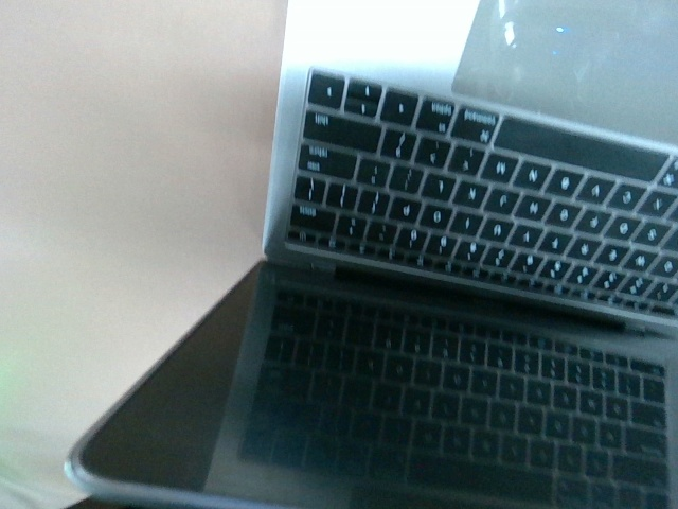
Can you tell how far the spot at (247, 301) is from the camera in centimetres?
about 22.2 cm

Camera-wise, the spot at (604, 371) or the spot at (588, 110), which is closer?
the spot at (588, 110)

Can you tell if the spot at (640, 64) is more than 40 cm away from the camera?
no

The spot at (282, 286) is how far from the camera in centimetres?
about 24.8 cm

